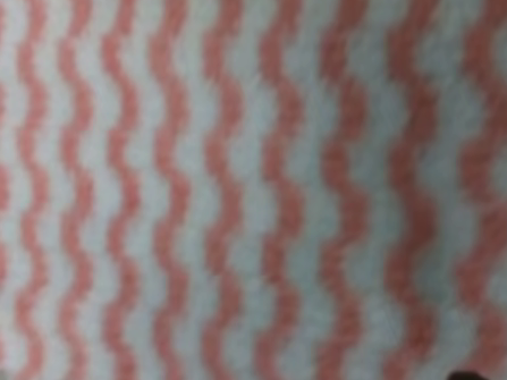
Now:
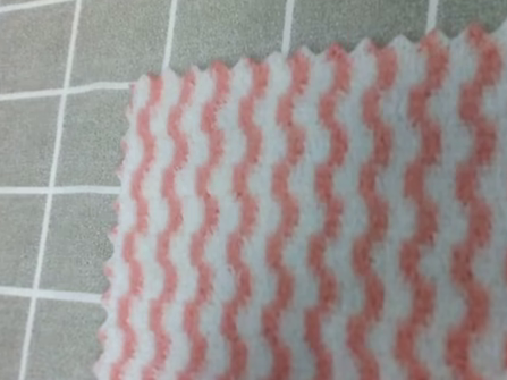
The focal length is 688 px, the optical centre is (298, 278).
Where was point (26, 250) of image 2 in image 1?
out of view
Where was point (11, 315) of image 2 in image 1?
out of view
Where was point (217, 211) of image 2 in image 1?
out of view
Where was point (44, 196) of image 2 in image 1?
out of view
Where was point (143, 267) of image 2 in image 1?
out of view
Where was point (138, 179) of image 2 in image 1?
out of view
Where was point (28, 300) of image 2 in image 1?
out of view
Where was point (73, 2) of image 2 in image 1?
out of view
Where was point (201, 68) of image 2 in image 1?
out of view
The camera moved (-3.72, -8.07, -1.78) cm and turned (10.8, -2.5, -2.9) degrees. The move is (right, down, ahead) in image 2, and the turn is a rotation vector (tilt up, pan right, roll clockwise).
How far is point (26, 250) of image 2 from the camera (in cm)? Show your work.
Same point in image 1: out of view, so can't triangulate
Depth by eye ≈ 26.2 cm
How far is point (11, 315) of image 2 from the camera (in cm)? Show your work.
Same point in image 1: out of view, so can't triangulate
Depth by eye ≈ 26.0 cm
